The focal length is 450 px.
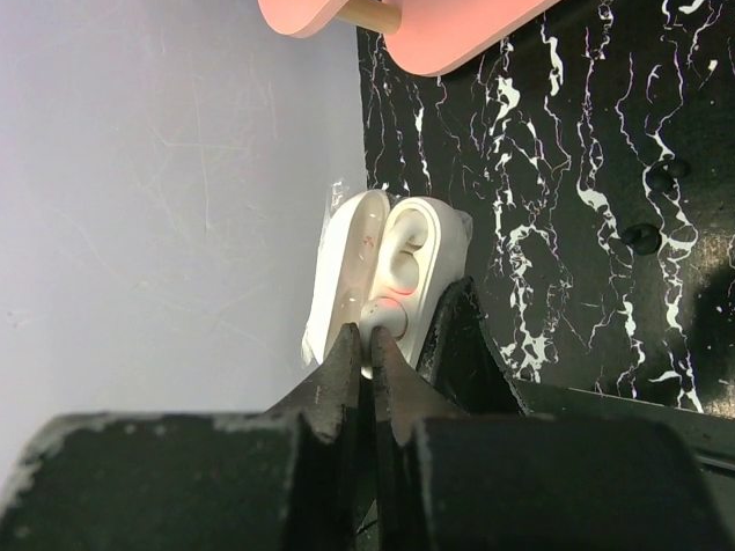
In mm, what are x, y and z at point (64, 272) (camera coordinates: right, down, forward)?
(-314, -3, 468)

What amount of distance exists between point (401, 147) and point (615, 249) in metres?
0.30

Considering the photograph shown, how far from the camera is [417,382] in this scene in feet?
0.32

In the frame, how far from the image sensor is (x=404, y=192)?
58.3 cm

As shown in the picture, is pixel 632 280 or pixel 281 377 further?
pixel 281 377

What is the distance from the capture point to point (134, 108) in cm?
50.5

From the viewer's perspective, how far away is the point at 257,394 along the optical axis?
59.4cm

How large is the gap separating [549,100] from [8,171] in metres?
0.52

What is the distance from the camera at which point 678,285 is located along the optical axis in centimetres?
34.6

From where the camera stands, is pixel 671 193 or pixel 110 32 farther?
pixel 110 32

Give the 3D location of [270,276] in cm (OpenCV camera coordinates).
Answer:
(-12.9, 0.1, 60.3)

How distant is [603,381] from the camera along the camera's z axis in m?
0.40

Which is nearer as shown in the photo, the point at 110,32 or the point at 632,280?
the point at 632,280

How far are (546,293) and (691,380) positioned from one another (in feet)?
0.45

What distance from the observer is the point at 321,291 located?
14.9cm

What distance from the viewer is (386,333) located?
137 mm
